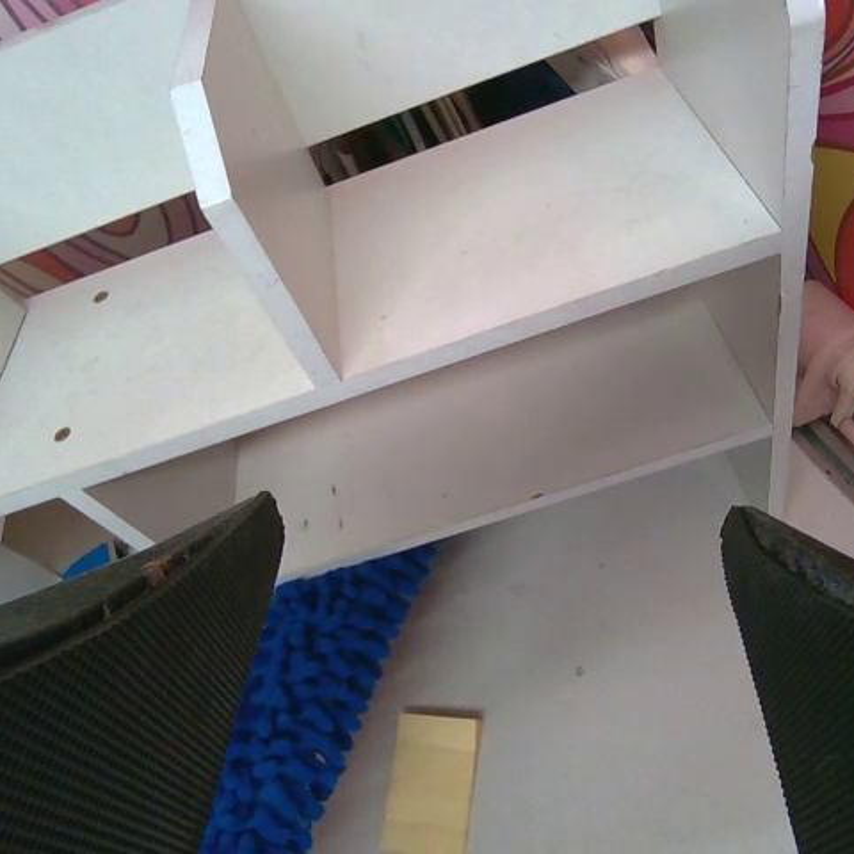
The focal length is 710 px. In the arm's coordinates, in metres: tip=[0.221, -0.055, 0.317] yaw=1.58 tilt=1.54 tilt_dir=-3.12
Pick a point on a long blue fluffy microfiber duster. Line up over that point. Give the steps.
Long blue fluffy microfiber duster: at (330, 630)
Where the gripper would land: (657, 801)
Error right in the picture ≈ -0.161 m
Error up in the picture ≈ 0.074 m
Picture right, in the arm's axes = (cos(yaw), sin(yaw)) = (cos(1.58), sin(1.58)) = (-0.009, 1.000)
Picture up, in the arm's axes = (-sin(yaw), cos(yaw)) = (-1.000, -0.009)
Move = error right * picture right + error up * picture up = -0.161 * (-0.009, 1.000) + 0.074 * (-1.000, -0.009) = (-0.073, -0.162) m
Goal = tip + move = (0.221, -0.055) + (-0.073, -0.162) = (0.148, -0.217) m
Distance to move = sqrt((-0.073)^2 + (-0.162)^2) = 0.178 m
Lined up before the move (within 0.02 m)? 0.178 >= 0.02, so no
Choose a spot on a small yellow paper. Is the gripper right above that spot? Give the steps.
Small yellow paper: at (433, 765)
Where the gripper would land: (657, 801)
Error right in the picture ≈ -0.133 m
Error up in the picture ≈ 0.024 m
Picture right, in the arm's axes = (cos(yaw), sin(yaw)) = (cos(1.58), sin(1.58)) = (-0.009, 1.000)
Picture up, in the arm's axes = (-sin(yaw), cos(yaw)) = (-1.000, -0.009)
Move = error right * picture right + error up * picture up = -0.133 * (-0.009, 1.000) + 0.024 * (-1.000, -0.009) = (-0.023, -0.133) m
Goal = tip + move = (0.221, -0.055) + (-0.023, -0.133) = (0.198, -0.188) m
Distance to move = sqrt((-0.023)^2 + (-0.133)^2) = 0.135 m
Lined up (within 0.02 m)? 0.135 >= 0.02, so no
